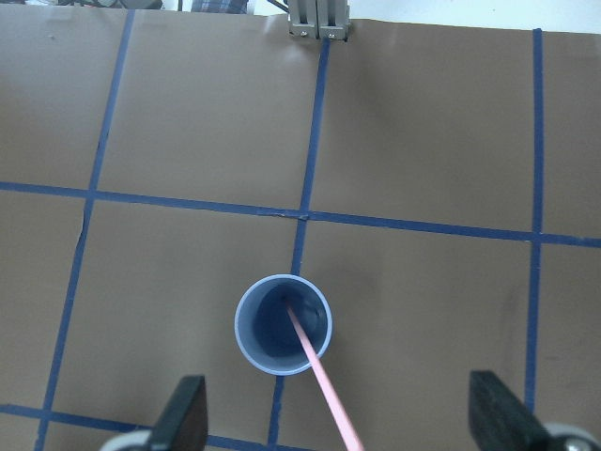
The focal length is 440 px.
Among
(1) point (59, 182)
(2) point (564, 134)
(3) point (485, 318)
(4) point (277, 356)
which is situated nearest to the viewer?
(4) point (277, 356)

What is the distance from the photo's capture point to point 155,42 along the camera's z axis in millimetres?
526

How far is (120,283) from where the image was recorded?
1.557ft

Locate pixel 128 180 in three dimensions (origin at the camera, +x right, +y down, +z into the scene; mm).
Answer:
(-198, -51, 495)

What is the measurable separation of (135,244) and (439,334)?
336mm

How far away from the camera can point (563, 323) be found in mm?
432

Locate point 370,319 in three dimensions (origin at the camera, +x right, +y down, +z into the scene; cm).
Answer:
(6.9, 9.6, 44.7)

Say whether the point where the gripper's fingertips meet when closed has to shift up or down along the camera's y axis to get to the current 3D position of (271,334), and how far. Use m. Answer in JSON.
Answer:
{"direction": "down", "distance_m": 0.053}

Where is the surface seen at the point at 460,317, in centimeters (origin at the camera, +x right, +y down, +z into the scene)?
(15.9, 9.2, 44.0)

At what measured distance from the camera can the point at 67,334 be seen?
0.47 m

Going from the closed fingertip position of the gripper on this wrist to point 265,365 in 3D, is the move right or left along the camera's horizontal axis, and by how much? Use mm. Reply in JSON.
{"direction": "left", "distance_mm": 41}

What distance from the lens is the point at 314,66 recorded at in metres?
0.50

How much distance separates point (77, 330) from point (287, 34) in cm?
40.8

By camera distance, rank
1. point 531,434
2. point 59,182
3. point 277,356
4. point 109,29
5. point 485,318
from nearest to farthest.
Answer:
point 531,434 < point 277,356 < point 485,318 < point 59,182 < point 109,29

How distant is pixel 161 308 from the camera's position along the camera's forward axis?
1.530ft

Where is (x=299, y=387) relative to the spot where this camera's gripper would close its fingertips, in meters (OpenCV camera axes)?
(-0.015, 0.106, 0.280)

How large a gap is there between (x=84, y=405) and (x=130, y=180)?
0.24m

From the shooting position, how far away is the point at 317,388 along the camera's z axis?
43.9 cm

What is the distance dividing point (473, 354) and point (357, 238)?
16.3 cm

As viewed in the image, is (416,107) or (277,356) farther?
(416,107)

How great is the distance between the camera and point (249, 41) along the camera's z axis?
51.6 cm

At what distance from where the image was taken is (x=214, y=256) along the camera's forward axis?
0.47 m

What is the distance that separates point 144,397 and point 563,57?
0.58m

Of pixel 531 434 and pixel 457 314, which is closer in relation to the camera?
pixel 531 434

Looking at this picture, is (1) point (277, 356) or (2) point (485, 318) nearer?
(1) point (277, 356)

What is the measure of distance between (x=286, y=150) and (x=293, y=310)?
0.576 feet

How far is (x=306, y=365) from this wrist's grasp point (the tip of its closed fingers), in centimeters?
18.6
